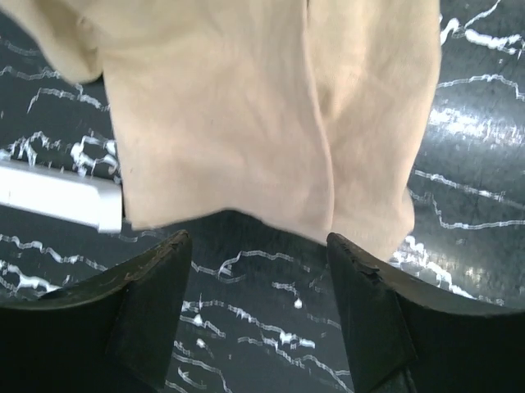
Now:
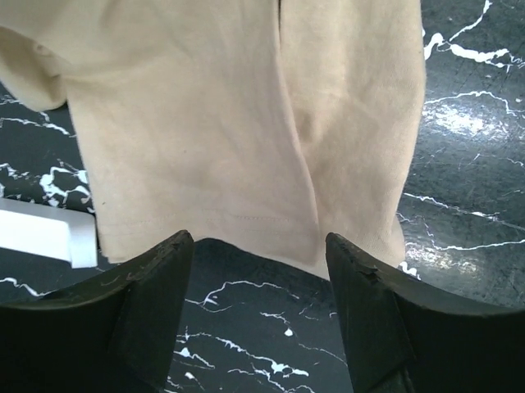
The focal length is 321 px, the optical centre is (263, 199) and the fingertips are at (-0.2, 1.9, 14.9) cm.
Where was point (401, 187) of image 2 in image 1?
[413, 159]
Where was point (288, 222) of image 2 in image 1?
[305, 192]
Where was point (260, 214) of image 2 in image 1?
[279, 184]
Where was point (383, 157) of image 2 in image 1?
[397, 130]
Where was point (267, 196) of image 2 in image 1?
[287, 167]
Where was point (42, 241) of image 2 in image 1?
[70, 207]
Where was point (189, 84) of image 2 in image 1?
[218, 60]
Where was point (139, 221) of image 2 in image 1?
[163, 188]
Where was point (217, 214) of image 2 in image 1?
[238, 183]
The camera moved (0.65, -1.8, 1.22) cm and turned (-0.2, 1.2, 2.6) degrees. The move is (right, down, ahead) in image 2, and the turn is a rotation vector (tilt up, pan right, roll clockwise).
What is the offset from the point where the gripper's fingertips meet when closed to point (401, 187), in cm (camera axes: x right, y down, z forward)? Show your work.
Same point in image 1: (413, 159)
Lens distortion: small
With the camera's turn undone = (413, 159) rotated by (0.2, -1.2, -2.6) degrees = (403, 152)
Parallax in y = 152 − 187 = -35 px
Pixels from centre = 152 − 199 = -47 px
Depth = (focal length × move down − pixels from centre × move ahead) ÷ parallax = (321 × (-1.8) − (-47) × 1.22) ÷ (-35) = (-577.8 − (-57.34)) ÷ (-35) = -520.46 ÷ (-35) = 14.9 cm
Right of the camera = (x − centre x) × depth ÷ focal length = (401 − 263) × 14.9 ÷ 321 = 6.4 cm
Down from the camera = (y − centre y) × depth ÷ focal length = (187 − 199) × 14.9 ÷ 321 = -0.6 cm
From the fingertips = (right, down, depth) − fingertips = (6.4, -0.6, 14.9) − (-0.2, 1.9, 14.9) = (6.6, -2.5, 0.0) cm
Between the fingers? no
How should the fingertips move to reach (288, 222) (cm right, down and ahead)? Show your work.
Same point in image 1: (305, 192)
Lens distortion: small
With the camera's turn undone = (305, 192) rotated by (0.2, -1.2, -2.6) degrees = (298, 189)
Parallax in y = 189 − 222 = -33 px
Pixels from centre = 189 − 199 = -10 px
Depth = (focal length × move down − pixels from centre × move ahead) ÷ parallax = (321 × (-1.8) − (-10) × 1.22) ÷ (-33) = (-577.8 − (-12.2)) ÷ (-33) = -565.6 ÷ (-33) = 17.1 cm
Right of the camera = (x − centre x) × depth ÷ focal length = (288 − 263) × 17.1 ÷ 321 = 1.3 cm
Down from the camera = (y − centre y) × depth ÷ focal length = (222 − 199) × 17.1 ÷ 321 = 1.2 cm
From the fingertips = (right, down, depth) − fingertips = (1.3, 1.2, 17.1) − (-0.2, 1.9, 14.9) = (1.5, -0.7, 2.2) cm
Between the fingers? no
